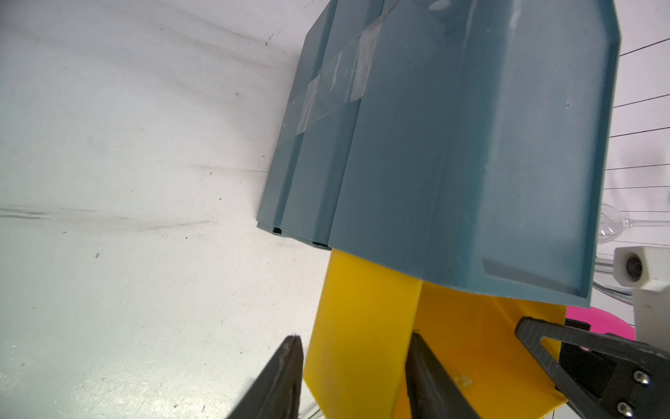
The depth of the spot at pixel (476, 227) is 3in.
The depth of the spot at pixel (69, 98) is 7in.
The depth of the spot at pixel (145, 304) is 8in.
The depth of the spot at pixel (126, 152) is 8in.
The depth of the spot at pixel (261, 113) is 10in.
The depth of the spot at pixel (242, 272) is 10in.
